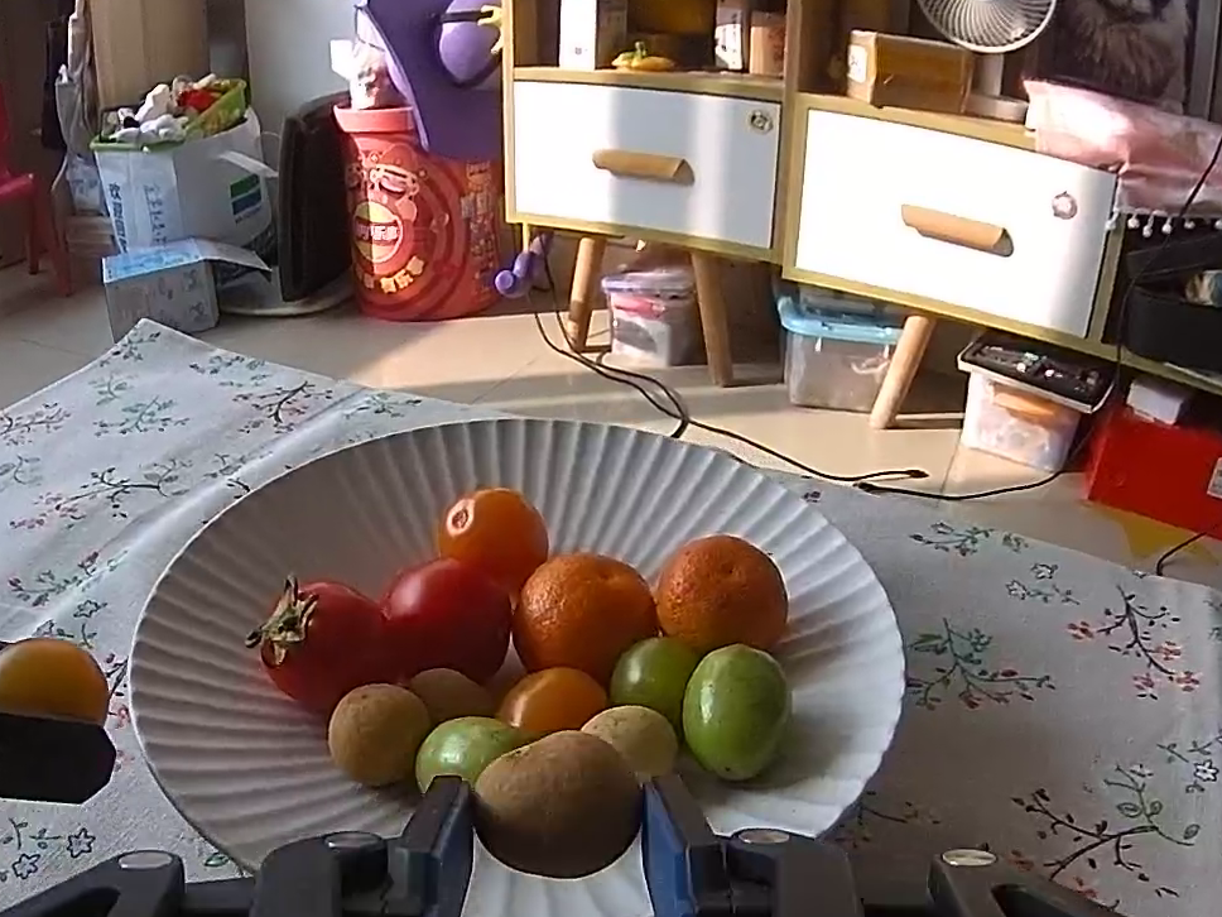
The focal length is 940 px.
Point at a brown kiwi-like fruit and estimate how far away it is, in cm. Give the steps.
Location: (558, 806)
Opposite edges: (530, 744), (587, 874)
Size in pixels = sqrt((587 - 530)^2 + (874 - 744)^2) = 142 px
True size: about 2.1 cm
Depth = focal length * true size / size in pixels = 940 * 2.1 / 142 = 13.9 cm
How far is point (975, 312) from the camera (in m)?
0.951
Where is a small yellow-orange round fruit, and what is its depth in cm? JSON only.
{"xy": [39, 676], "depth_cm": 16.9}
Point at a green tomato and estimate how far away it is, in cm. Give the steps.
Location: (740, 704)
Opposite edges: (714, 773), (757, 650)
Size in pixels = sqrt((757 - 714)^2 + (773 - 650)^2) = 130 px
True size: about 3.0 cm
Depth = focal length * true size / size in pixels = 940 * 3.0 / 130 = 21.7 cm
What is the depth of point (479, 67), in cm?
113.7
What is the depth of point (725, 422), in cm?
112.6
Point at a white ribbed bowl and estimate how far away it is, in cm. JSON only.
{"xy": [235, 749], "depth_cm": 22.0}
